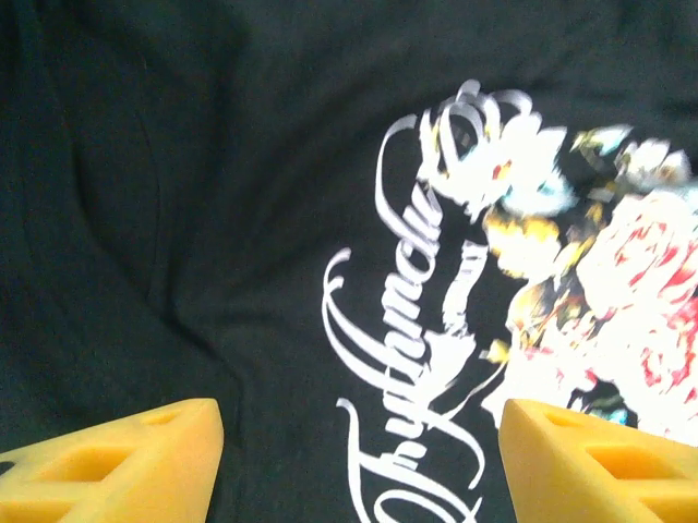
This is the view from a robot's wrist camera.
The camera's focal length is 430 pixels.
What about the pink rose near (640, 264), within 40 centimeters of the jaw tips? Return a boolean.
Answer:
true
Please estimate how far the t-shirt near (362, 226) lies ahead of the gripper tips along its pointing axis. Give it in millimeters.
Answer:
99
